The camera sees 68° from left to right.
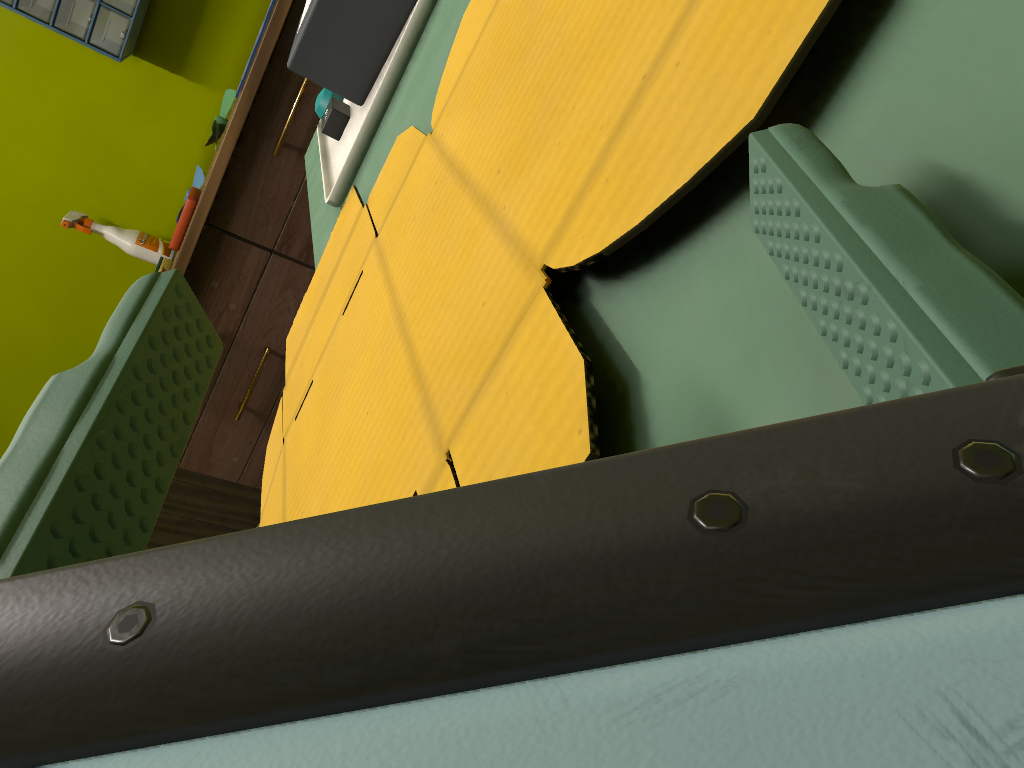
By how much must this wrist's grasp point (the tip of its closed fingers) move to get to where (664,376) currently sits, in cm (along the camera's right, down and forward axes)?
(4.7, 2.5, 3.9)

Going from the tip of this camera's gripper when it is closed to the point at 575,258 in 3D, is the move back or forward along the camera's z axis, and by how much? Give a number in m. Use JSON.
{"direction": "forward", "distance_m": 0.069}

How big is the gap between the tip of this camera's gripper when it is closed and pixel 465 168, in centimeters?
20.2

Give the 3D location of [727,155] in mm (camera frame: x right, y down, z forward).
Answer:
(50, -53, 177)

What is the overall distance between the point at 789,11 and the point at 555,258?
90mm

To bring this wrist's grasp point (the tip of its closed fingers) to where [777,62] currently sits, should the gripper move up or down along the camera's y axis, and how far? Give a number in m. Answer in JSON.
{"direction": "up", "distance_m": 0.044}

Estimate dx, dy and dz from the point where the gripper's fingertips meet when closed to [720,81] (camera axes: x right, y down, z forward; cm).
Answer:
(6.0, -4.7, 3.5)

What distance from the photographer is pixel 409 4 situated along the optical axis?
0.648 metres

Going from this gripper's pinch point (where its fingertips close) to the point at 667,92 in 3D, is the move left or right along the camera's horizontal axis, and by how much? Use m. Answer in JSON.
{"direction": "right", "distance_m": 0.051}

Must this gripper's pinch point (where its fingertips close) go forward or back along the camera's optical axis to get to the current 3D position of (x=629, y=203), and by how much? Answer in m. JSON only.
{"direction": "forward", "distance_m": 0.053}

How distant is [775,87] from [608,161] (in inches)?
2.48

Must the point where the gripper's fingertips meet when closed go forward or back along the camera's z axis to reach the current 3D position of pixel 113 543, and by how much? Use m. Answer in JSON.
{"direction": "back", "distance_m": 0.039}

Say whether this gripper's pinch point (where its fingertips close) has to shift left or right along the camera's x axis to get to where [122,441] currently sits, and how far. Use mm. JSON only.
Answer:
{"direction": "left", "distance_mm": 52}

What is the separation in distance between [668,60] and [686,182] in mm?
51

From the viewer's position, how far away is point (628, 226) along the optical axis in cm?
19.9

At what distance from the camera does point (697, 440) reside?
67mm

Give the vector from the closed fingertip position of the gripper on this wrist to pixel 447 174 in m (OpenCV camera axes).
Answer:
(-0.022, -0.072, 0.211)

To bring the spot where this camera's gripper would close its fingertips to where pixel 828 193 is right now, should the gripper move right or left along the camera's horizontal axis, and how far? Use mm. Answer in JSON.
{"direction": "right", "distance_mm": 57}

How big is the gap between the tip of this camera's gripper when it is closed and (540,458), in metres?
0.068

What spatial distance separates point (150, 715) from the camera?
58mm
